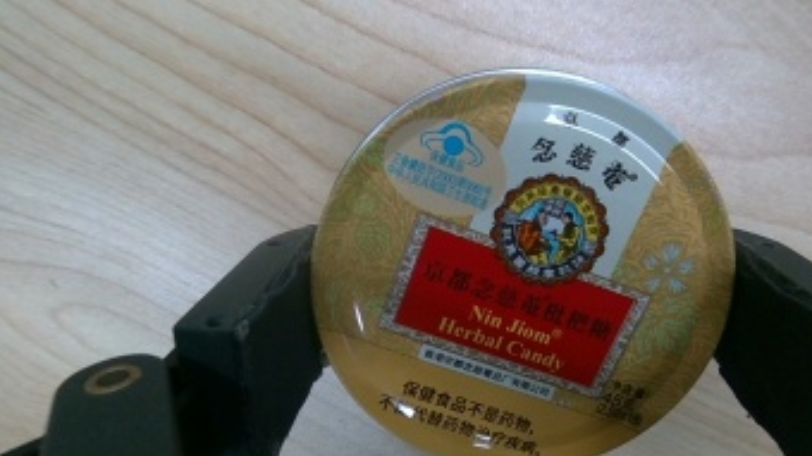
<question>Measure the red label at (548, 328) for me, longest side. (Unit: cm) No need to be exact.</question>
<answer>3 cm</answer>
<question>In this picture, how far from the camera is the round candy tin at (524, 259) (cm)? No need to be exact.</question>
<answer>7 cm</answer>
